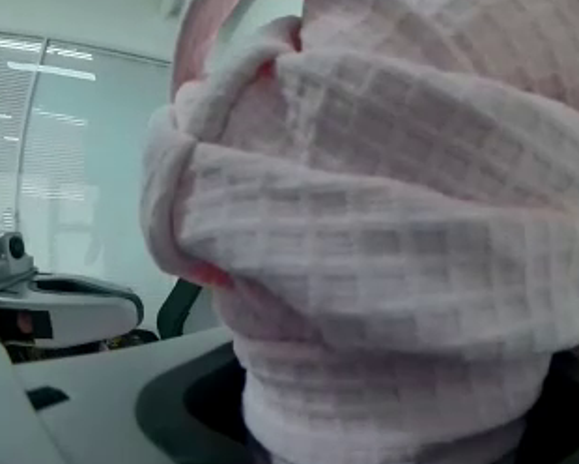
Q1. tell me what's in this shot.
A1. a close-up of a pale, grid-textured fabric draped in folds, with a glass wall with blinds and some white equipment in the background.

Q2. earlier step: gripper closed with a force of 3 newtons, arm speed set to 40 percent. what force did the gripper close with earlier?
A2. 3 newtons

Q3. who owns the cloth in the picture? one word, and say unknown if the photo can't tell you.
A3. unknown

Q4. Distance of the spot at pixel [225, 38] from the lens (inches)?
A4. around 79.3 inches

Q5. How far does the camera sit from the pink cloth at [400, 259] (inches)?
A5. around 2.0 inches

Q6. Say how far the pink cloth at [400, 259] is from the spot at pixel [131, 66]. Report lengths in inches.
A6. around 99.7 inches

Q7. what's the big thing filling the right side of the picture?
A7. it's a bunched-up pale pink cloth with a grid texture.

